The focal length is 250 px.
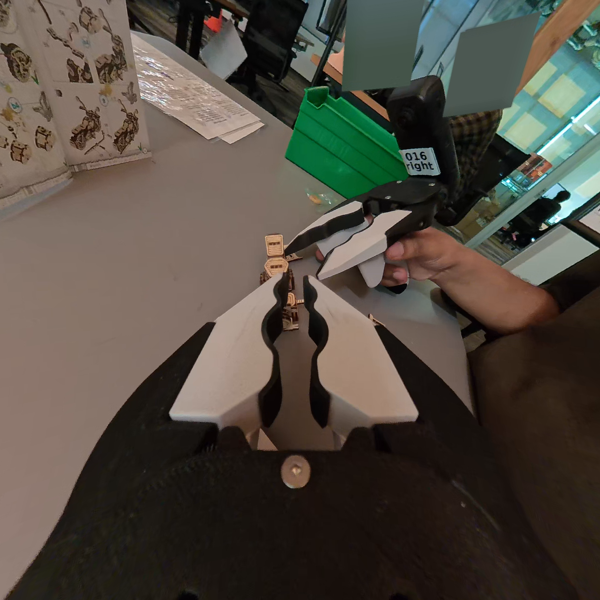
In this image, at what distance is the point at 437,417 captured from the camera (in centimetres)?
6.4

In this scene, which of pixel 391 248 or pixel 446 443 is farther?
pixel 391 248

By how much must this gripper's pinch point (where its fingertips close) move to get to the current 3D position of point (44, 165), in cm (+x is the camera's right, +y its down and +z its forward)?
(-18.4, -8.2, 2.9)

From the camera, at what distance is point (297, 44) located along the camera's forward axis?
12.194 feet

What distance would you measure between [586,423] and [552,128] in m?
6.445

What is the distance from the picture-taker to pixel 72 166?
209 mm

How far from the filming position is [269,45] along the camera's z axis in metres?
2.499

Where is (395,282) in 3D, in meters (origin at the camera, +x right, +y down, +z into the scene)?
(0.110, -0.020, 0.292)

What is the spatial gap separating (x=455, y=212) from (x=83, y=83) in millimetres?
2390

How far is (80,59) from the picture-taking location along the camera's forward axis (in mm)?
188

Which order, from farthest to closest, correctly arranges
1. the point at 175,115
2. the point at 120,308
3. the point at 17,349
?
the point at 175,115, the point at 120,308, the point at 17,349

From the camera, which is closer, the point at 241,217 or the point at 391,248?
the point at 391,248

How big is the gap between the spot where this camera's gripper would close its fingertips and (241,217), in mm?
169

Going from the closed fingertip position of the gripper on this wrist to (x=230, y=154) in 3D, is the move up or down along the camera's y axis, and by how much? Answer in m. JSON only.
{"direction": "up", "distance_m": 0.196}

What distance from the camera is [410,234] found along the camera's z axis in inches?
9.50

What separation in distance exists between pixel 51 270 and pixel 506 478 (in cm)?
37.2

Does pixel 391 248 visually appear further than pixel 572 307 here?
No

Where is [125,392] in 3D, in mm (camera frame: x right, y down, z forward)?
(-95, 50, 138)

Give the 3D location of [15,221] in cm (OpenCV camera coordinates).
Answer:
(-18.7, -5.1, 16.5)

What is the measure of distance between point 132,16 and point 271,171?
11.981 ft

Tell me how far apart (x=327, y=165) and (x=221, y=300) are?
35.7 cm

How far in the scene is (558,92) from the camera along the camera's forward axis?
408.3cm

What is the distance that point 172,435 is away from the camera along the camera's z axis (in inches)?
2.36

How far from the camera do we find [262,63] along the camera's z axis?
103.28 inches

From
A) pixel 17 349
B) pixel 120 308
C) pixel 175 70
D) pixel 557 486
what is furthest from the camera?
pixel 175 70

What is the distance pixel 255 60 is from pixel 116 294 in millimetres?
3491

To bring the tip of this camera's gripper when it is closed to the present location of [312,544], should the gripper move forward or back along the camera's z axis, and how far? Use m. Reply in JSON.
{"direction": "back", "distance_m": 0.111}
